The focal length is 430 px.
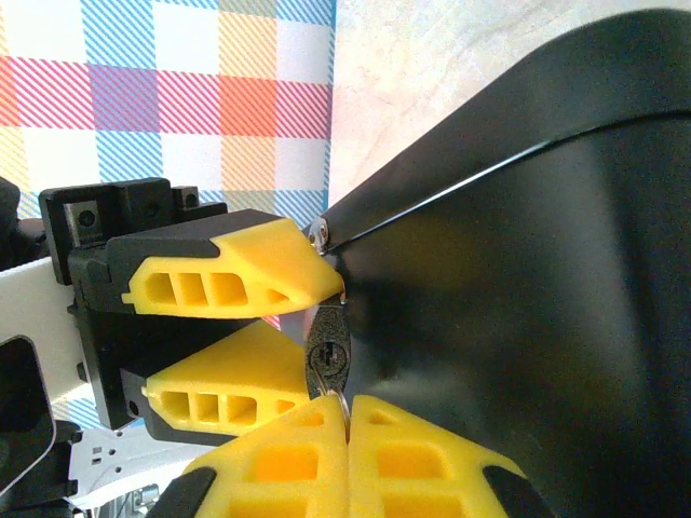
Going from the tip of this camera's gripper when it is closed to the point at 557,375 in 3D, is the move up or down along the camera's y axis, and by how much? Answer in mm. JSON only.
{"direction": "up", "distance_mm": 17}

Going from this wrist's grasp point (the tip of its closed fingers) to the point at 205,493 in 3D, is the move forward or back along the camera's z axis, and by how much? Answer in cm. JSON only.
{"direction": "back", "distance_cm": 3.5}

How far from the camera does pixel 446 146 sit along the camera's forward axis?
89 millimetres

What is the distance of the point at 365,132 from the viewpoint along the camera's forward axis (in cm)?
54.5

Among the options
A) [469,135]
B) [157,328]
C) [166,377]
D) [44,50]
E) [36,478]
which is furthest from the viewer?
[44,50]

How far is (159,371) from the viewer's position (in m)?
0.15

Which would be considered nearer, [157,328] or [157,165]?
[157,328]

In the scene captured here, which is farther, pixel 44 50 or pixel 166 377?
pixel 44 50

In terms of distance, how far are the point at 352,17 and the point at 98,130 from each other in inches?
15.32

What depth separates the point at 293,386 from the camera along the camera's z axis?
135 millimetres

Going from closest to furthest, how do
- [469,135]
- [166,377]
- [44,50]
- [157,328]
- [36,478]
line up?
[469,135], [166,377], [157,328], [36,478], [44,50]

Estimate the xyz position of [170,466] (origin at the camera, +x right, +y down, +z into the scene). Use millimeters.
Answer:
(-164, 199, 406)

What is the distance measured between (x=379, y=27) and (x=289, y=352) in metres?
0.46

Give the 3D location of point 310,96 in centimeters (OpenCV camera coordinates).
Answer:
(-4.9, -27.0, 69.5)

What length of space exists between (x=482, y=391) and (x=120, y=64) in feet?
2.22

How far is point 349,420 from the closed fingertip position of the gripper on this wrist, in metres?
0.01

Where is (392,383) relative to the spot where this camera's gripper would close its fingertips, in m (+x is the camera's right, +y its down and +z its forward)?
(0.013, 0.000, 0.028)

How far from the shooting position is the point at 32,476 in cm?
38.0

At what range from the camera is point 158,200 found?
0.17m

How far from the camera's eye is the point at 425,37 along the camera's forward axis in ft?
1.32

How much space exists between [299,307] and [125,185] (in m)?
0.09

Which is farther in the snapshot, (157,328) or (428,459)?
(157,328)

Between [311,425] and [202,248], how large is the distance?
6.6 cm

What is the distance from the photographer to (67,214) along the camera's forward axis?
5.70 inches

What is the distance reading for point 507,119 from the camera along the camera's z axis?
7.3 centimetres

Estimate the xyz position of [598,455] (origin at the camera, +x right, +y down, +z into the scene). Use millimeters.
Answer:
(42, 32, 69)

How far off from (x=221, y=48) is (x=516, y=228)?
0.67 m
